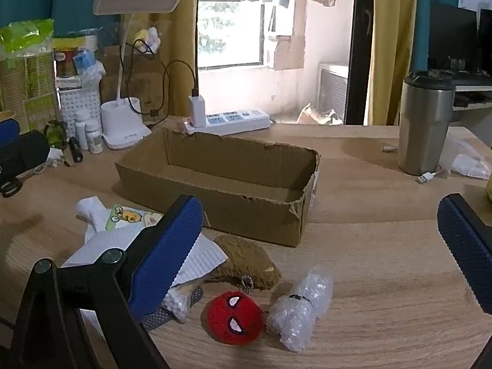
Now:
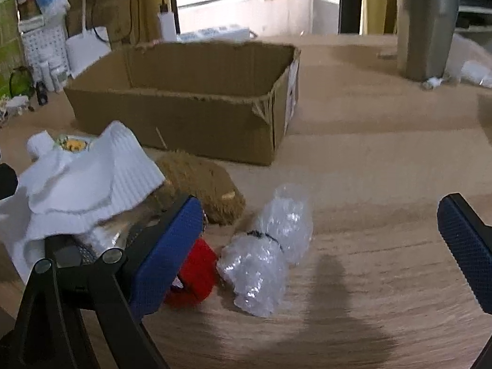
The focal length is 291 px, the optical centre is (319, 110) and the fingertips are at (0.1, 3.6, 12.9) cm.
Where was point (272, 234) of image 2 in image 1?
[307, 297]
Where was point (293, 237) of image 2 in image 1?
[320, 299]
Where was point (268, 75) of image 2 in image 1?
[292, 172]
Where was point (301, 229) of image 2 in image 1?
[326, 294]
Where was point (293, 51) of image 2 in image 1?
[314, 155]
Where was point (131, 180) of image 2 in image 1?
[200, 256]
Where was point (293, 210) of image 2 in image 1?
[321, 282]
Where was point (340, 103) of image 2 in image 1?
[350, 196]
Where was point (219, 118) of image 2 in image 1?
[261, 213]
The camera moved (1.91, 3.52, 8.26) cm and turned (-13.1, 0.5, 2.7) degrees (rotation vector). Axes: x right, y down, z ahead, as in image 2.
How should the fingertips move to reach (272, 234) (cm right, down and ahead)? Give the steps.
Same point in image 1: (307, 297)
Lens distortion: too large to triangulate
Estimated depth ≈ 14.1 cm
Right of the camera ≈ -2.4 cm
Down from the camera ≈ 6.5 cm
Offset = (right, down, depth) − fingertips = (-2.4, 6.5, 14.1) − (0.1, 3.6, 12.9) = (-2.5, 2.9, 1.2) cm
Is that point where the fingertips would close? no
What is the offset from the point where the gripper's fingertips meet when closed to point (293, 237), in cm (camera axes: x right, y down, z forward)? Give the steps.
Same point in image 1: (320, 299)
Lens distortion: too large to triangulate
Estimated depth ≈ 14.5 cm
Right of the camera ≈ -1.4 cm
Down from the camera ≈ 6.8 cm
Offset = (right, down, depth) − fingertips = (-1.4, 6.8, 14.5) − (0.1, 3.6, 12.9) = (-1.5, 3.2, 1.6) cm
Is that point where the fingertips would close? no
